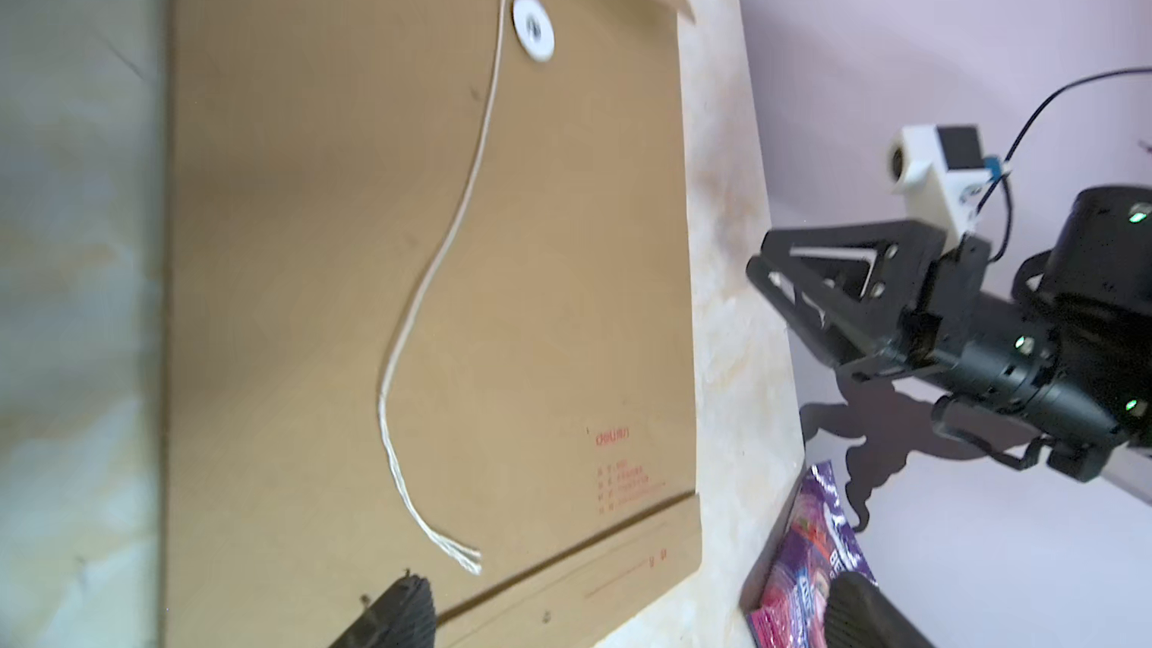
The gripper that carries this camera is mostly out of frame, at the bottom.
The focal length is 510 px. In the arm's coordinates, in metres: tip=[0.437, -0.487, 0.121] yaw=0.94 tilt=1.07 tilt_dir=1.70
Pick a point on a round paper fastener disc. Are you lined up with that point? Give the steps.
Round paper fastener disc: at (529, 17)
Where the gripper would land if it went straight down: (371, 538)
Gap right in the image ≈ 0.041 m
Gap up in the image ≈ 0.183 m
Image right, in the arm's axes = (cos(yaw), sin(yaw)) = (cos(0.94), sin(0.94)) = (0.590, 0.808)
Image up, in the arm's axes = (-sin(yaw), cos(yaw)) = (-0.808, 0.590)
Move = gap right × image right + gap up × image up = 0.041 × (0.590, 0.808) + 0.183 × (-0.808, 0.590) = (-0.124, 0.141) m
Goal = tip + move = (0.437, -0.487) + (-0.124, 0.141) = (0.313, -0.346) m
Length of the move = √((-0.124)² + 0.141²) = 0.188 m
Lined up (within 0.02 m)? 0.188 ≥ 0.02, so no
